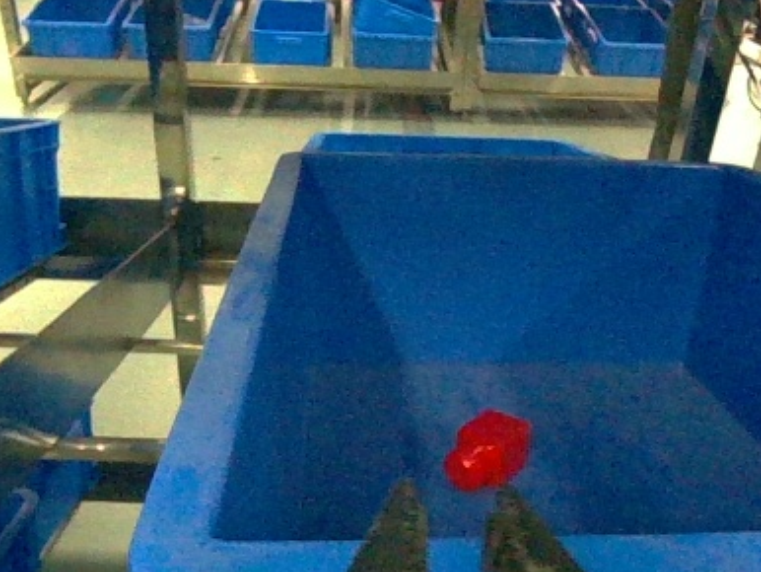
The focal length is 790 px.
Could you tell me the width of the red block at x=489, y=450 in centimetres?

4.7

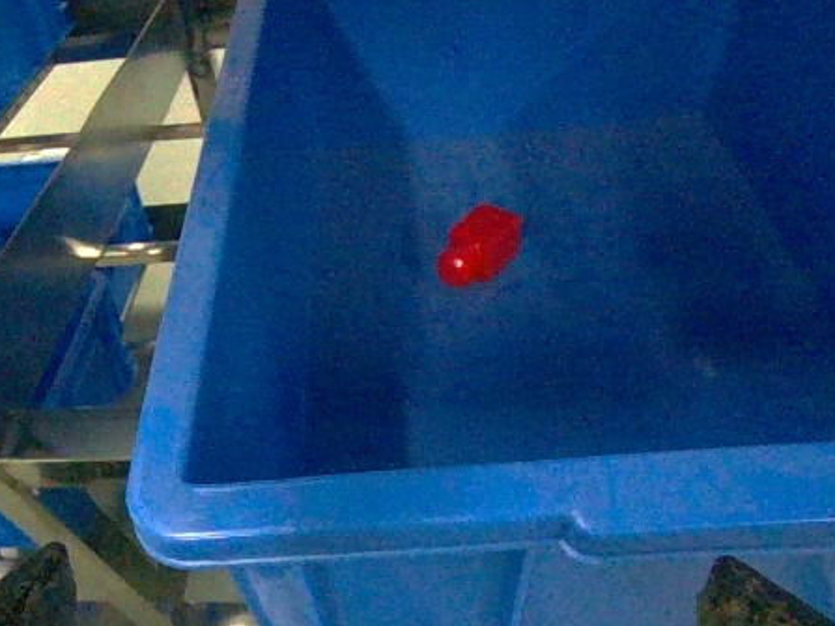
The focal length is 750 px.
Could you tell me the width of the small red block at x=477, y=243 in centimetres?

4.4

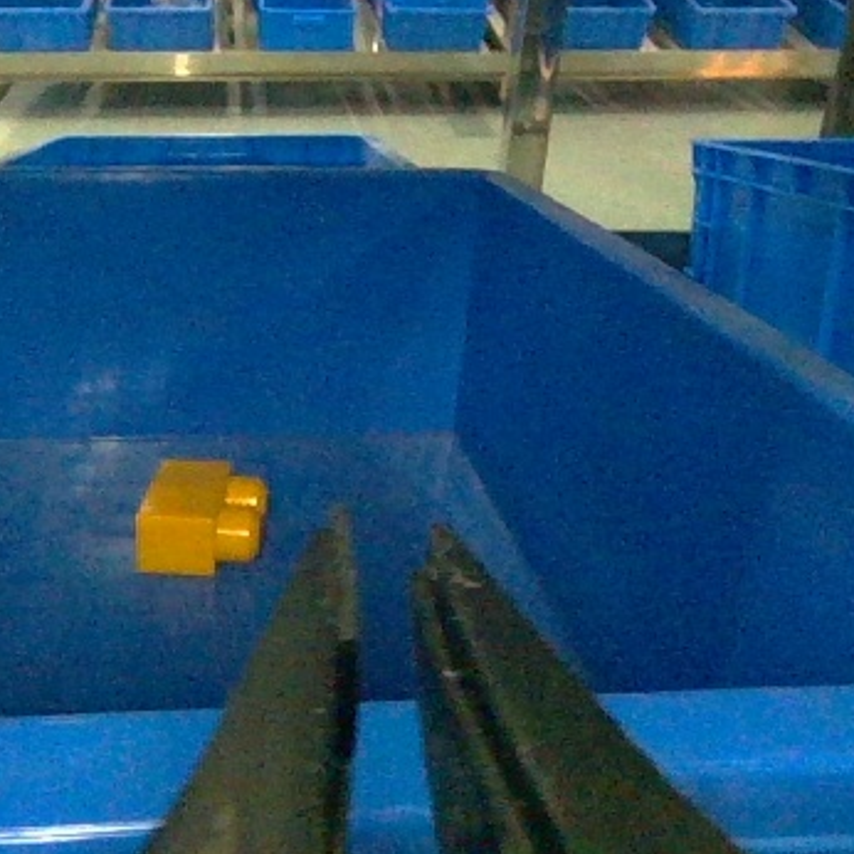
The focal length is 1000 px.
Could you tell me the width of the yellow block at x=198, y=517 in centimetres?

6.3

